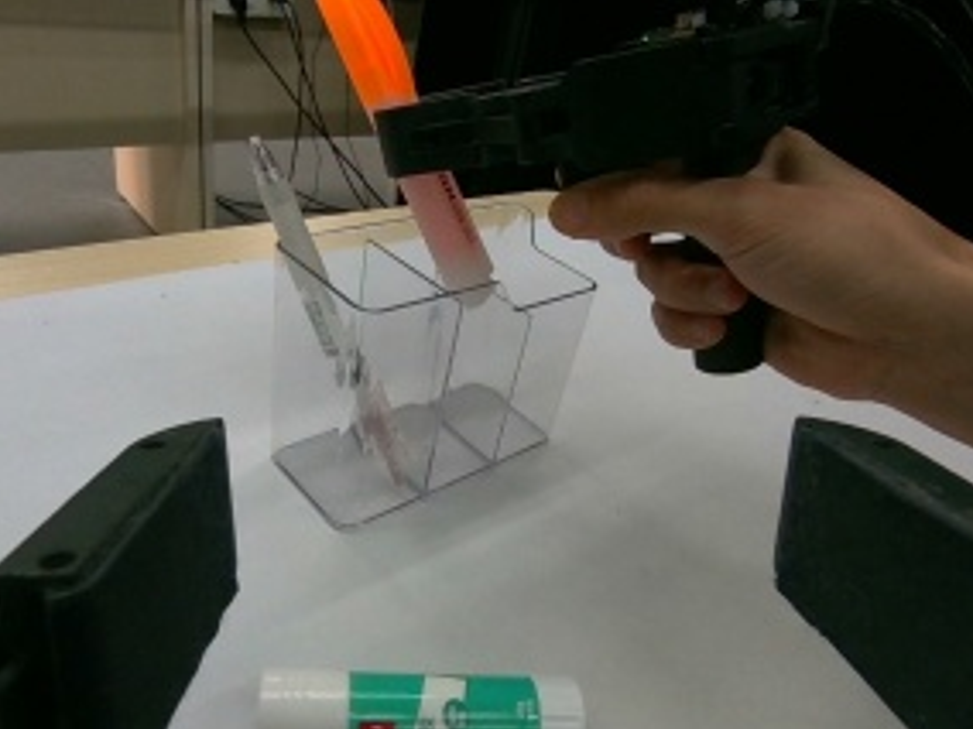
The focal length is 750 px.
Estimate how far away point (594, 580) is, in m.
0.301
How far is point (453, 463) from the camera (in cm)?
32.2
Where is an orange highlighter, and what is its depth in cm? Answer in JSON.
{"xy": [426, 186], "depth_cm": 27.2}
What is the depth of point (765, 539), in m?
0.337
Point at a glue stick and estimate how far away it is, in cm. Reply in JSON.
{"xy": [382, 720], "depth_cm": 21.1}
